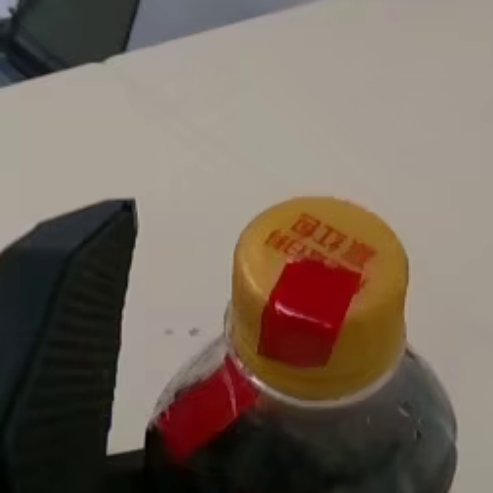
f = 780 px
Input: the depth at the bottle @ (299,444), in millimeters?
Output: Looks like 123 millimeters.
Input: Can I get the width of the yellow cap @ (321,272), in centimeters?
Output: Probably around 2.5 centimeters.
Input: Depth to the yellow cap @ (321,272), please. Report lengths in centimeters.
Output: The camera is 11.1 centimeters from the yellow cap @ (321,272).
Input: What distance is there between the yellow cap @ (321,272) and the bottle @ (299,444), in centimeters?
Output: It's about 3.2 centimeters.
